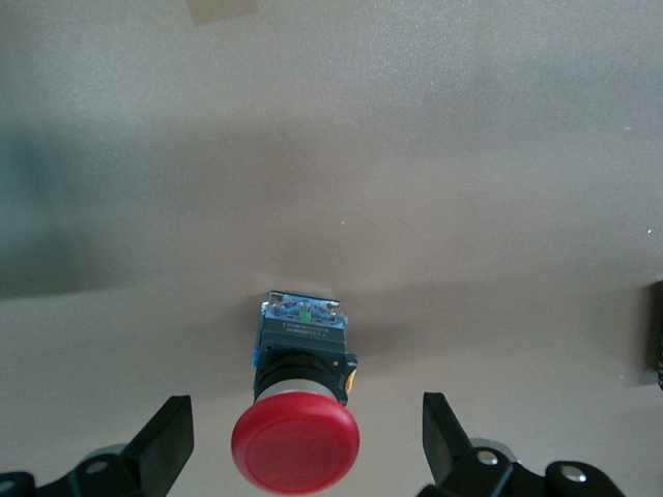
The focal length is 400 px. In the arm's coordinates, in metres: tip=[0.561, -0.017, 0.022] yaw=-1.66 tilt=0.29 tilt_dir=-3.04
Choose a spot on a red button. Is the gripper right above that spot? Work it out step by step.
Red button: pixel (297, 440)
Spot straight below the gripper: (309, 355)
Offset right in the image ≈ -0.003 m
Offset up in the image ≈ 0.023 m (as if seen from straight overhead; perspective puts the point's pixel below the landing spot)
Image right, in the arm's axes = (cos(yaw), sin(yaw)) = (cos(-1.66), sin(-1.66)) = (-0.089, -0.996)
Image up, in the arm's axes = (-sin(yaw), cos(yaw)) = (0.996, -0.089)
Move = offset right * image right + offset up * image up = -0.003 * (-0.089, -0.996) + 0.023 * (0.996, -0.089) = (0.023, 0.001) m
Target = tip + move = (0.561, -0.017) + (0.023, 0.001) = (0.584, -0.016) m
Length of the move = sqrt(0.023^2 + 0.001^2) = 0.023 m
Lined up (within 0.02 m)? 0.023 >= 0.02, so no
